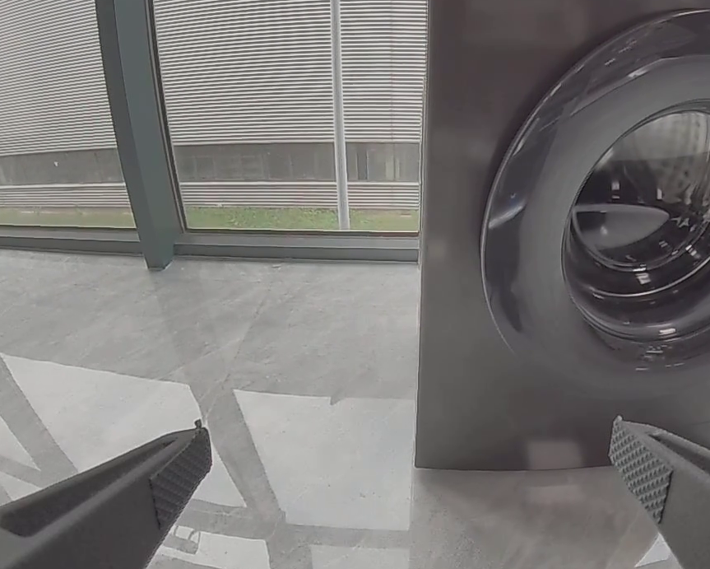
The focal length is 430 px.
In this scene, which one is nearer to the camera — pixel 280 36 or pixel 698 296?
pixel 698 296

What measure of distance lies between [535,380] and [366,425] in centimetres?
35.1

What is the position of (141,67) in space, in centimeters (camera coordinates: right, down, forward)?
(-59.6, -56.4, 100.9)

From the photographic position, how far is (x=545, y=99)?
0.336 m

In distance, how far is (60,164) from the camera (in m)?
1.281

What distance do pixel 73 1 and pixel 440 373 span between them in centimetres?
137.8

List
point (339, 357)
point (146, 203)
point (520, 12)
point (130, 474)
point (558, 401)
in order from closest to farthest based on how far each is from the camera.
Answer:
point (130, 474)
point (520, 12)
point (558, 401)
point (339, 357)
point (146, 203)

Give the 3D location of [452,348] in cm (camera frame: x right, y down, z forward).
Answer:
(11.7, 8.0, 51.4)

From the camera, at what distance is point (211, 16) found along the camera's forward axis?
3.238ft

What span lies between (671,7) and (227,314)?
1.056 meters

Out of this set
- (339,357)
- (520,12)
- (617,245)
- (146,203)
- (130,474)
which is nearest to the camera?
(130,474)

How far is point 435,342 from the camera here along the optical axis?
512 mm

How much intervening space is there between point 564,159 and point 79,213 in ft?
5.166

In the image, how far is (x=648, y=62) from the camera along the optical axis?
302 millimetres

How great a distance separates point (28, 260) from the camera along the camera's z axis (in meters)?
1.340

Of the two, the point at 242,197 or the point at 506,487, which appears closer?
the point at 506,487

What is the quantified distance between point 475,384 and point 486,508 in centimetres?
23.6

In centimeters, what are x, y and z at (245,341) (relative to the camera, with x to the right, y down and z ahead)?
(-25.3, 13.4, 99.0)

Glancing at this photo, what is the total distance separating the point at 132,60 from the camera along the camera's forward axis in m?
0.972

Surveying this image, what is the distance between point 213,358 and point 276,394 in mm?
190

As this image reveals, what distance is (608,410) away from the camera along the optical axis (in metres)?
0.552

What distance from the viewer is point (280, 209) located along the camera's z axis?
129.5 centimetres
